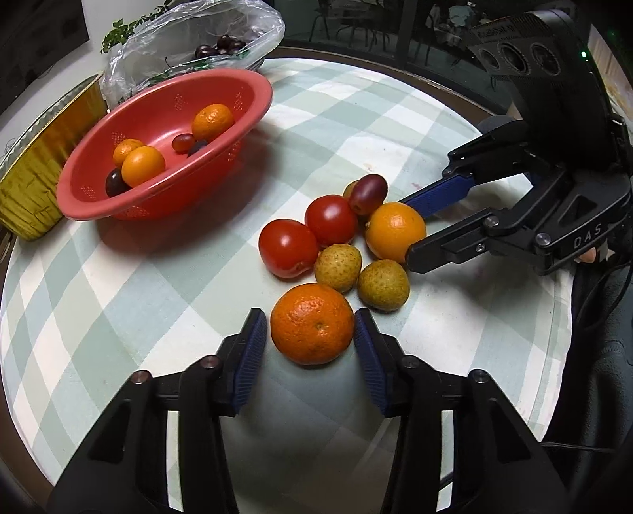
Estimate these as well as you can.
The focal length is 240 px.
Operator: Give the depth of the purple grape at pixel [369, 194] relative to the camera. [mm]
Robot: approximately 126 mm
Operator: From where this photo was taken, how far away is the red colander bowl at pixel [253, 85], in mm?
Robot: approximately 157 mm
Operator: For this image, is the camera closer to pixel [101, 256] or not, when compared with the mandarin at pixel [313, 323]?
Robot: no
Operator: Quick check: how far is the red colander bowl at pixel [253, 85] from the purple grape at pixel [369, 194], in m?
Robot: approximately 0.131 m
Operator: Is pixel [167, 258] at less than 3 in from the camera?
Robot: no
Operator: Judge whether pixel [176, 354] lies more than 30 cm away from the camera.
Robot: no
